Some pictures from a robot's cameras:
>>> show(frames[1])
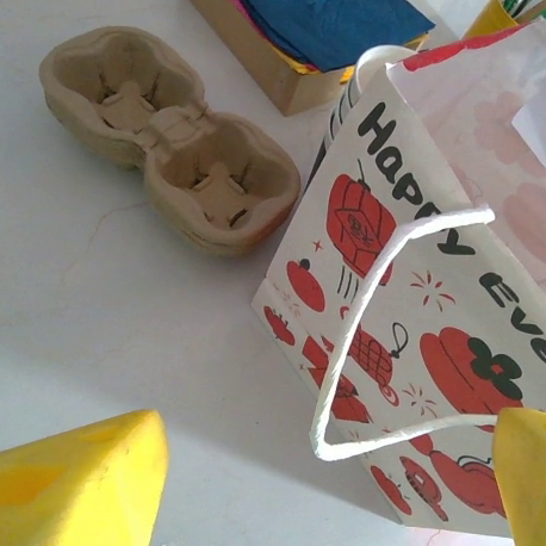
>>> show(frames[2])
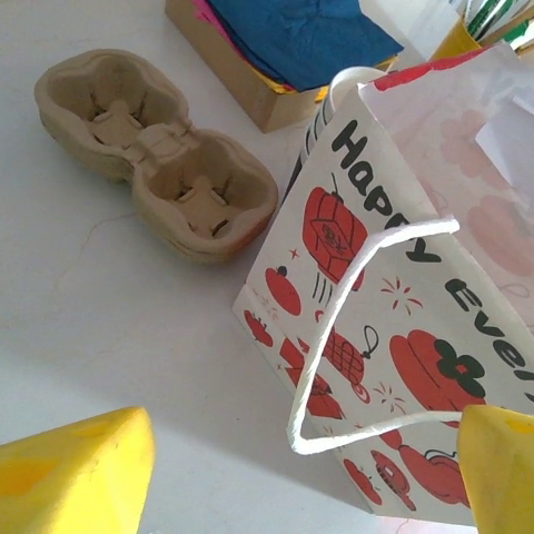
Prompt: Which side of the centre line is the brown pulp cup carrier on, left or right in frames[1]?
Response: left

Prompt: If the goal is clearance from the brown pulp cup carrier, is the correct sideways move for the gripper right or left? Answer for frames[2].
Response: right

